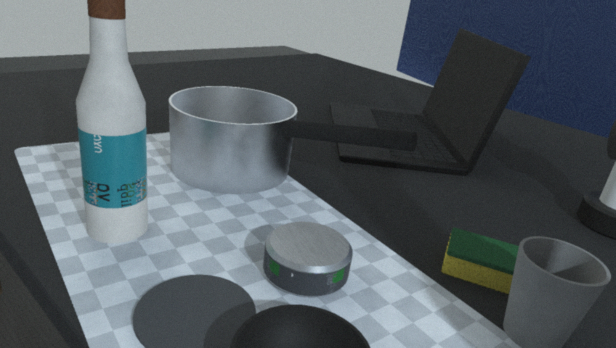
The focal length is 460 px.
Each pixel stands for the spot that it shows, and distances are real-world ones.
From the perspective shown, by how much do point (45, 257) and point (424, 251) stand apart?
1.273 feet

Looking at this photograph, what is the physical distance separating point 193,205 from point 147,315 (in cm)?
19.3

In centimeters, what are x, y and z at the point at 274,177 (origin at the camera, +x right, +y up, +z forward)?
(-4.4, -0.5, 61.2)

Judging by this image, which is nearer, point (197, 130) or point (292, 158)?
point (197, 130)

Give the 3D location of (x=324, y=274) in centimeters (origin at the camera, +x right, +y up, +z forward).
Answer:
(1.5, -9.0, 41.1)

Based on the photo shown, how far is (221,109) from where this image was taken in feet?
2.306

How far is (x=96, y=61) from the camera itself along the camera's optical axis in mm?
401

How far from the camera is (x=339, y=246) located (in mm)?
445

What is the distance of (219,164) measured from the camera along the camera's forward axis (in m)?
0.569

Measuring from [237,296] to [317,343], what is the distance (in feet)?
0.291

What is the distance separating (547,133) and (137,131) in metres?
0.933

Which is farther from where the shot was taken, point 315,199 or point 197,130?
point 315,199

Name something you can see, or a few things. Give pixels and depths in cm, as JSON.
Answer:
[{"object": "sponge", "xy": [480, 260], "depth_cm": 46.7}, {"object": "can", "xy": [307, 259], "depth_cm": 41.9}, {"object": "pot", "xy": [250, 146], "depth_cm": 56.5}, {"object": "laptop", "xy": [447, 112], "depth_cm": 88.6}]

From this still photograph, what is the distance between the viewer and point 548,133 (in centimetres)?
104.1

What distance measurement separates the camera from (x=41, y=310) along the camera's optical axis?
145.6cm

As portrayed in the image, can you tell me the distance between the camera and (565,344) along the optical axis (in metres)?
0.412

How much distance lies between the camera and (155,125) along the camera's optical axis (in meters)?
0.779

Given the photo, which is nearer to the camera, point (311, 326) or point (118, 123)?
point (311, 326)
